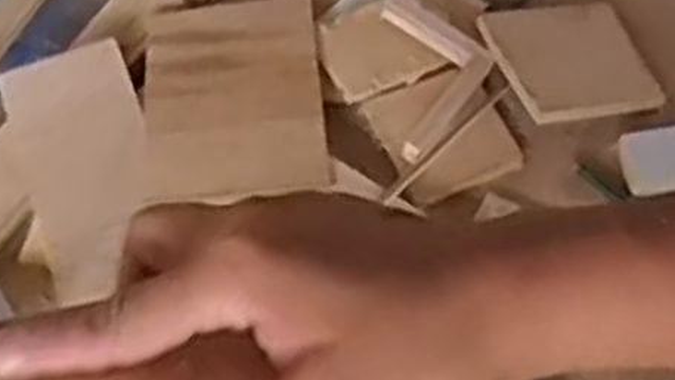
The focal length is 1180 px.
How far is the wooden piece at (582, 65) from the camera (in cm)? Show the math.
Edges: (477, 22), (664, 102)
Real size ≈ 11.7 cm
Apparent size = sqrt((664 - 477)^2 + (102 - 22)^2) = 203 px
Depth = focal length * real size / apparent size = 1180 * 11.7 / 203 = 68.0 cm
